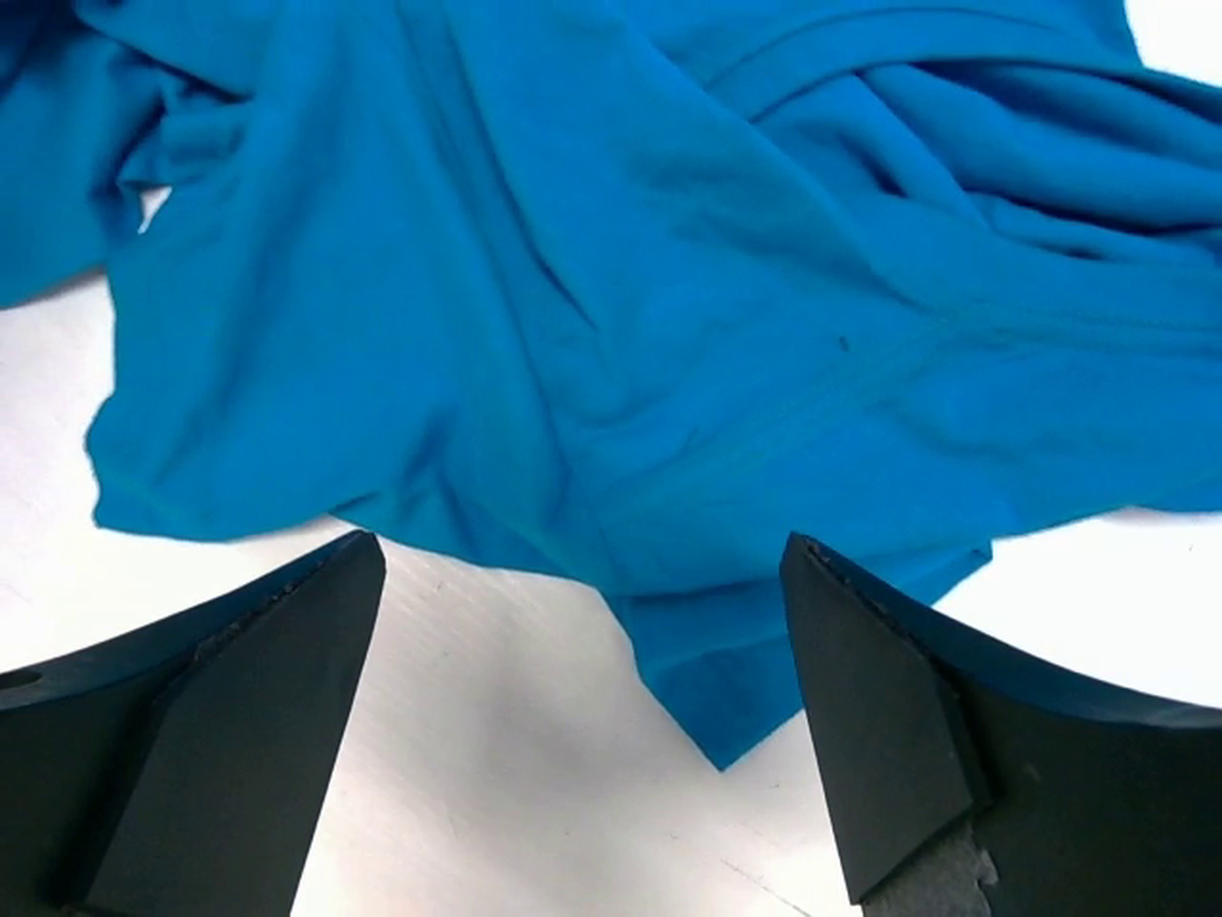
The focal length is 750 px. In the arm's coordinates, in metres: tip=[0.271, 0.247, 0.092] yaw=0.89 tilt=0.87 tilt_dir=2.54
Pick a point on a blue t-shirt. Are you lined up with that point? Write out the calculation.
Blue t-shirt: at (608, 295)
Going straight down, the gripper lands at: (611, 523)
Gap right in the image: about 0.000 m
Gap up in the image: about 0.064 m
Image right, in the arm's axes = (cos(yaw), sin(yaw)) = (cos(0.89), sin(0.89)) = (0.629, 0.777)
Image up, in the arm's axes = (-sin(yaw), cos(yaw)) = (-0.777, 0.629)
Move = gap right * image right + gap up * image up = 0.000 * (0.629, 0.777) + 0.064 * (-0.777, 0.629) = (-0.050, 0.040) m
Goal = tip + move = (0.271, 0.247) + (-0.050, 0.040) = (0.221, 0.287) m
Distance to move = sqrt((-0.050)^2 + 0.040^2) = 0.064 m
Lined up (within 0.02 m)? 0.064 >= 0.02, so no
